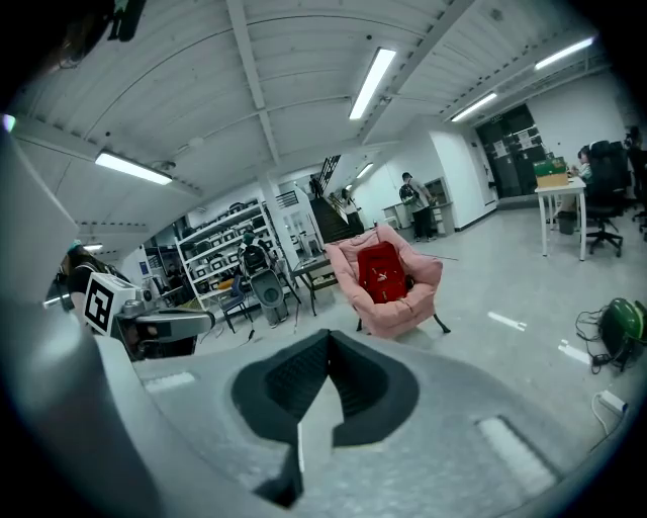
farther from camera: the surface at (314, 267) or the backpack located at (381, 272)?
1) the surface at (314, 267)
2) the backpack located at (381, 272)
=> 1) the surface at (314, 267)
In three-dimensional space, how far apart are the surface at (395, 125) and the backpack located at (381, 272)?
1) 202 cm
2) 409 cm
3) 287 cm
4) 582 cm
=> 2) 409 cm
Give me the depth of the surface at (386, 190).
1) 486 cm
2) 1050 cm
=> 1) 486 cm
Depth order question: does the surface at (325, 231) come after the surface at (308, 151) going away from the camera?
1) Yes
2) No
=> 1) Yes
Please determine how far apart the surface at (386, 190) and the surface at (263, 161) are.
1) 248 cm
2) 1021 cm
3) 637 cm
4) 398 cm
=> 4) 398 cm
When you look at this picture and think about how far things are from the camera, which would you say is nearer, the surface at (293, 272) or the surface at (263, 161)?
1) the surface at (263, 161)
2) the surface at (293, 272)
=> 2) the surface at (293, 272)
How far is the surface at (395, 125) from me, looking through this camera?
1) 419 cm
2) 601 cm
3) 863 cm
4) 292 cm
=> 4) 292 cm
